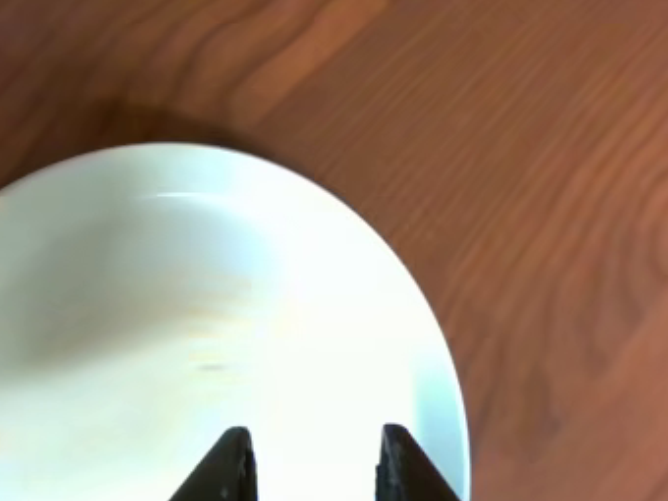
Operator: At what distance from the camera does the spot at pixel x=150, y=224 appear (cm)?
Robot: About 23.7 centimetres
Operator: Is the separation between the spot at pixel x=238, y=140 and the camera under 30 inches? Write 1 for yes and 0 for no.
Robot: 1
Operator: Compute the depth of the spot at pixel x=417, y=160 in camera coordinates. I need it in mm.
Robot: About 282 millimetres
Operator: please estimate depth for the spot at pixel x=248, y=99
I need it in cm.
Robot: About 27.5 centimetres
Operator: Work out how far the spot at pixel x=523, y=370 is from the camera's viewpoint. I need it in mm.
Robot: About 266 millimetres
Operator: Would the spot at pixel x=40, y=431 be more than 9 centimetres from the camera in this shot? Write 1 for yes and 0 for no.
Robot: 1
